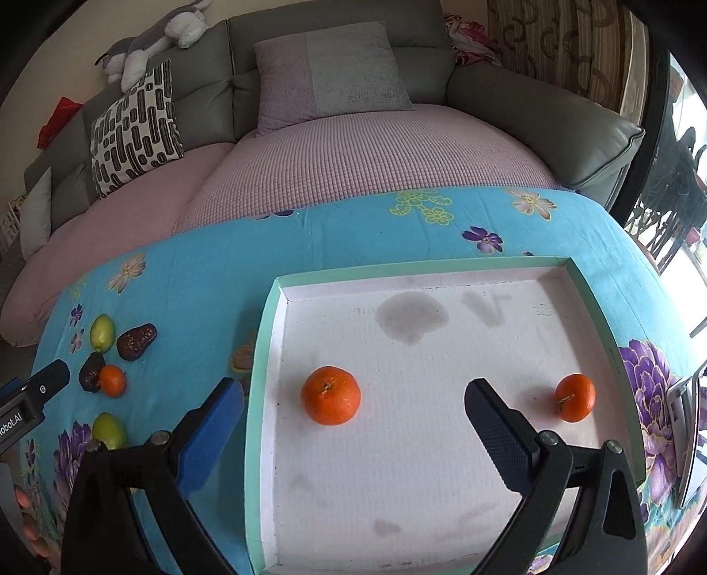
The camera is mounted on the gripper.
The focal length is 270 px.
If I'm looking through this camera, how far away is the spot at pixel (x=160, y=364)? 8.7in
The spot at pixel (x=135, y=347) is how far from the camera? 8.7in
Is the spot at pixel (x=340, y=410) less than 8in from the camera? yes
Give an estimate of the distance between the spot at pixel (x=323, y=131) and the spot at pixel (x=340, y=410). 22.0in
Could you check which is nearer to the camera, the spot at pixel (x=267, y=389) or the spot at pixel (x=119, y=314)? the spot at pixel (x=267, y=389)
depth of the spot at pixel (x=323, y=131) 19.6in
